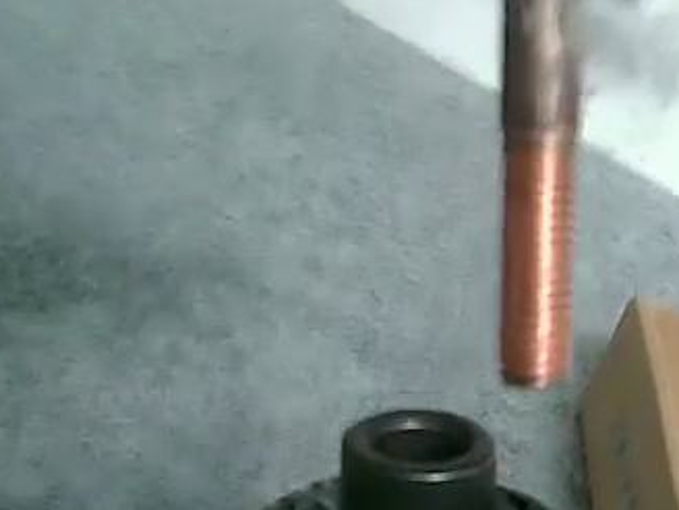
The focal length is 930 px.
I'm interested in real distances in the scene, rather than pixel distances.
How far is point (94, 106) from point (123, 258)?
0.343ft

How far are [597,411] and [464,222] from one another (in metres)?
0.131

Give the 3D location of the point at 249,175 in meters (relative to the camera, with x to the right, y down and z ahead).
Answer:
(-0.036, -0.032, 0.397)

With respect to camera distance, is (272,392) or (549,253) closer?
(549,253)

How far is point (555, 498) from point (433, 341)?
76 mm

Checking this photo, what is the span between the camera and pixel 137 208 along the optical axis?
0.360m

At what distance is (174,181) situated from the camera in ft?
1.252

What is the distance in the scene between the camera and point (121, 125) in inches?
15.98

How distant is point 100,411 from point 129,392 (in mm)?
11

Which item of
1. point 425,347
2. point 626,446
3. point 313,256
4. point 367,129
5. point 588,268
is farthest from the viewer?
point 367,129

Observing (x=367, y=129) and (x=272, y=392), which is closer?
(x=272, y=392)

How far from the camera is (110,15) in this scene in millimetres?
490

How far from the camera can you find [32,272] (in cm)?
31.9

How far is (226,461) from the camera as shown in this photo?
26.9 centimetres

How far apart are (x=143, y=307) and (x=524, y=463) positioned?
0.439 feet

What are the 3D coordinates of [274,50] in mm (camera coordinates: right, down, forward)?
(-33, -105, 501)

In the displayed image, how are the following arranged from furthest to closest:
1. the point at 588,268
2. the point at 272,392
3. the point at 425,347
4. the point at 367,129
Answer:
the point at 367,129
the point at 588,268
the point at 425,347
the point at 272,392

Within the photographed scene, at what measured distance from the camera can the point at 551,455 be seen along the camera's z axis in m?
0.298

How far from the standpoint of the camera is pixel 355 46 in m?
0.531

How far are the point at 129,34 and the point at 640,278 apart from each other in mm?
269

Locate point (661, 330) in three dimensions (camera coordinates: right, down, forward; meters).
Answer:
(0.104, 0.024, 0.292)

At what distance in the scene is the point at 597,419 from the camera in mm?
293

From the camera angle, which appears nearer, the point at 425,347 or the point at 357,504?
the point at 357,504
